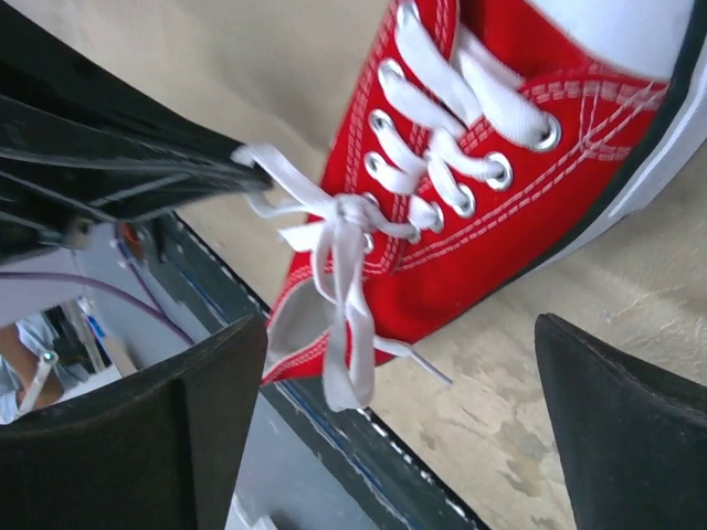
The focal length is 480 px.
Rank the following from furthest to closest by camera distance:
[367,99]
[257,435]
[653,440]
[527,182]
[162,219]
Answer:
[257,435]
[162,219]
[367,99]
[527,182]
[653,440]

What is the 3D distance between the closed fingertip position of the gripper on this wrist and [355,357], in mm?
20

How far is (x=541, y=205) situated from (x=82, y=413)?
0.106 m

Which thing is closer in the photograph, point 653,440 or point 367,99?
point 653,440

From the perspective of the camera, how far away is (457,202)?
0.135 m

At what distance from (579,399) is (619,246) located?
0.064 m

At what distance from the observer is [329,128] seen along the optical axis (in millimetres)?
235

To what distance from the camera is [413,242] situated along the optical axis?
0.161 meters

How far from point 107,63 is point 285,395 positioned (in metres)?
0.315

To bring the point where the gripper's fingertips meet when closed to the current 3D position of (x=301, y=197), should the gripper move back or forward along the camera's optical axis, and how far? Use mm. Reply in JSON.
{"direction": "forward", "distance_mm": 26}

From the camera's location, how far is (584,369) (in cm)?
10.3

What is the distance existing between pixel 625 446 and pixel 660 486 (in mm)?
12

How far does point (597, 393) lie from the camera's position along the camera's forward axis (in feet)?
0.316

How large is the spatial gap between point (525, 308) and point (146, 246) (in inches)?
17.76

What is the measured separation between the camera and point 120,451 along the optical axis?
3.02 inches

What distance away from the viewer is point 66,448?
0.065 meters

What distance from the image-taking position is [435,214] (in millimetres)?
147

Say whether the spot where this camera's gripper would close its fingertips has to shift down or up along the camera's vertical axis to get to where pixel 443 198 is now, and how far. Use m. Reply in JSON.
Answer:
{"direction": "up", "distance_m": 0.037}

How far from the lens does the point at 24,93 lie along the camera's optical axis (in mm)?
180

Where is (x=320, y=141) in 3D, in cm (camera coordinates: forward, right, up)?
(24.4, -1.6, 6.2)

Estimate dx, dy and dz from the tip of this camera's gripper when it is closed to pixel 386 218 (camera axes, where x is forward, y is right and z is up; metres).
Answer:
(0.015, -0.003, 0.034)

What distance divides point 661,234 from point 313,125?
16.7cm

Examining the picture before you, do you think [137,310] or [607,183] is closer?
[607,183]

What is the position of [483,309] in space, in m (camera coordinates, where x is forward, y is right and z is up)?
(0.206, 0.057, -0.020)

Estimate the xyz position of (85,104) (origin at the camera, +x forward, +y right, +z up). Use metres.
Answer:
(0.189, -0.099, 0.060)

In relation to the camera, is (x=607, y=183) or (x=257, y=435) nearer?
(x=607, y=183)

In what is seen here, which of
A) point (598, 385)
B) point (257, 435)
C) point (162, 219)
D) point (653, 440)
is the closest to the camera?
point (653, 440)
